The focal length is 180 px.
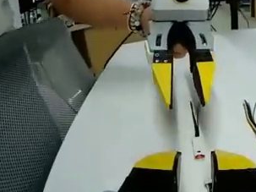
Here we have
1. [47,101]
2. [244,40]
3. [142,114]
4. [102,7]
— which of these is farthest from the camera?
[244,40]

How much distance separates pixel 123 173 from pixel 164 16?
0.193 m

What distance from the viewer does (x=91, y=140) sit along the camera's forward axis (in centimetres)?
22.9

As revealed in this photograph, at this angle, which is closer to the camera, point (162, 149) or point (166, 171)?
point (166, 171)

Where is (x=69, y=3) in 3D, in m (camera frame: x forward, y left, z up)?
(0.350, 0.146, 0.191)

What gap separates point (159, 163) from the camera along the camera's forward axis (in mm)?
99

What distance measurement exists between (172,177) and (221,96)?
0.627 ft

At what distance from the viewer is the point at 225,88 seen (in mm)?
247

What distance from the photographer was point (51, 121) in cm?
26.6

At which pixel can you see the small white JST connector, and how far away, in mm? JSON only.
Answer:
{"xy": [199, 148], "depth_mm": 169}

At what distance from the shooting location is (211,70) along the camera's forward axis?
0.555 feet

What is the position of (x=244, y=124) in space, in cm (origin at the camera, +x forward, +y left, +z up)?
(17.3, -13.1, -3.7)

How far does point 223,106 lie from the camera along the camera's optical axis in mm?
213

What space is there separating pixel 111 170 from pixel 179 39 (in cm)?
19.3

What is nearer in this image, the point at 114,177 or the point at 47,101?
the point at 114,177

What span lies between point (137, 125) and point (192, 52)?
0.115m

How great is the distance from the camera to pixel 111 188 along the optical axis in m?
0.161

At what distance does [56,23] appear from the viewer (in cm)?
35.4
